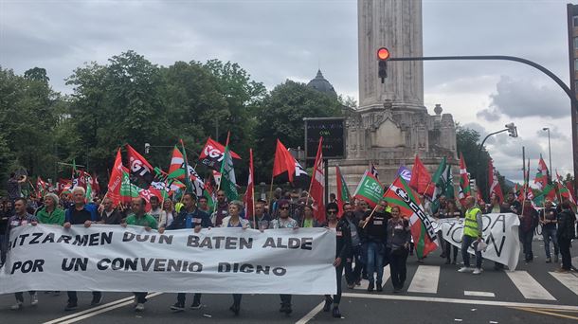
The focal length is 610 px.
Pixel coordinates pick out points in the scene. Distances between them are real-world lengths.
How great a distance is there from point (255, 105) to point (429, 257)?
60719 mm

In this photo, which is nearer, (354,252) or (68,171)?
(354,252)

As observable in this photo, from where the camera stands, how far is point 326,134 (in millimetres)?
20219

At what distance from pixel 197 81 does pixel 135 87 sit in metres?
12.6

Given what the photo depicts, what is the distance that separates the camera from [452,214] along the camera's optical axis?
1697 centimetres

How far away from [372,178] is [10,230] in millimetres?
6957

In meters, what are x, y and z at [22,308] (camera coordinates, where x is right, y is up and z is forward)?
(-4.15, -2.28, 9.48)

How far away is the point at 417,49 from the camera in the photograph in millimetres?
41094

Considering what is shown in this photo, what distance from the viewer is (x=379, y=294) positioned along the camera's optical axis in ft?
36.4

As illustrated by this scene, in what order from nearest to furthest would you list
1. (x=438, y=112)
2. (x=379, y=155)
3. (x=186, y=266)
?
(x=186, y=266) < (x=379, y=155) < (x=438, y=112)

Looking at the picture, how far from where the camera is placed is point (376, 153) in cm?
3997

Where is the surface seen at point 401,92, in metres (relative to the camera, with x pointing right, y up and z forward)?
(7.53, 4.67, 40.88)

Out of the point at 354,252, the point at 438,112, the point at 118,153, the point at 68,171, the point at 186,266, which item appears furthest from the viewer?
the point at 68,171

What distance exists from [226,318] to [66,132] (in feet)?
182

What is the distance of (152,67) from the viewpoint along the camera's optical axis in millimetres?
54500

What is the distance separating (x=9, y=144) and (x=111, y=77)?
1016 cm

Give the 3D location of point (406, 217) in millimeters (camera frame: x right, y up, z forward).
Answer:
(2442, -1157, 12727)

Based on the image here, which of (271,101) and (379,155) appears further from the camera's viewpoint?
(271,101)

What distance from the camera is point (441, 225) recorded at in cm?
1681

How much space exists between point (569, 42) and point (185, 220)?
26.7m

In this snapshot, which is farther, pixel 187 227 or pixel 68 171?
pixel 68 171

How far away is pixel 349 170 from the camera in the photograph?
131 ft

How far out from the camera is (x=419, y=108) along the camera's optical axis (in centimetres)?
4103
